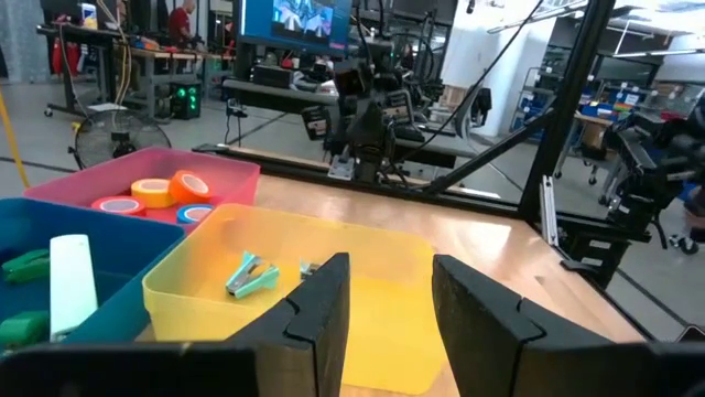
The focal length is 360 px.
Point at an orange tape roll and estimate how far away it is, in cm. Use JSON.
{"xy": [190, 191], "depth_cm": 52.4}
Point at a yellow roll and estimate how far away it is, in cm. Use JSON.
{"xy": [150, 189], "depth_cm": 52.3}
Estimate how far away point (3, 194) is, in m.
2.146
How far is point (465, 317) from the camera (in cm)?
8.0
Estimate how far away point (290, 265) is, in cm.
44.9
